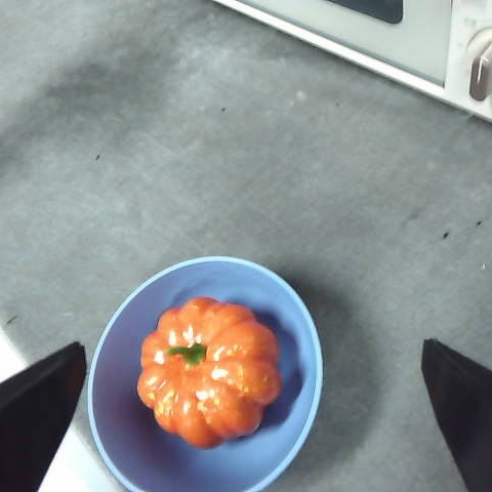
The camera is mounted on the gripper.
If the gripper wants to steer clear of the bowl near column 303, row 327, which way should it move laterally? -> left
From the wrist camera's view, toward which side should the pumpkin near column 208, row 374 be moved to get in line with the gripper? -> right
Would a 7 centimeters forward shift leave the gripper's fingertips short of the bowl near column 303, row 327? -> yes
